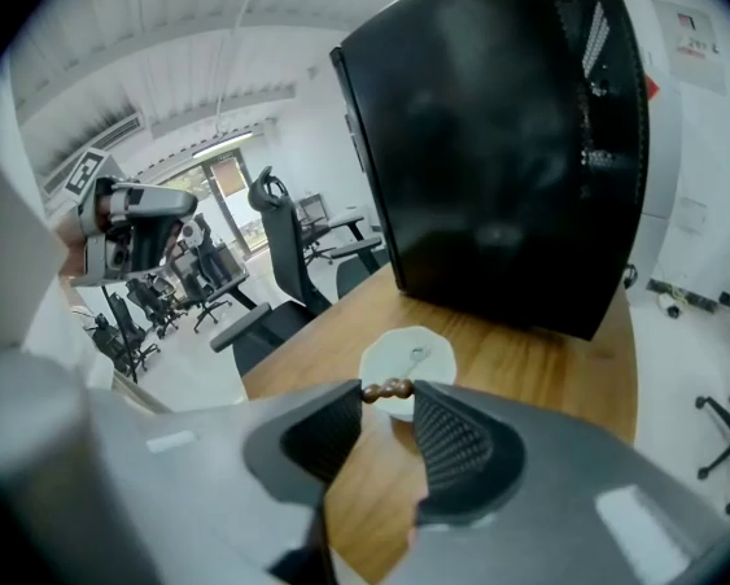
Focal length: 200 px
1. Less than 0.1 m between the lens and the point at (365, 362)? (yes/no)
no
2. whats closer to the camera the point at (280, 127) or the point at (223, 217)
the point at (280, 127)
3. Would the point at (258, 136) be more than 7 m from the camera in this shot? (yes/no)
no
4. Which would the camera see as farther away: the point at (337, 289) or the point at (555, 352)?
the point at (337, 289)
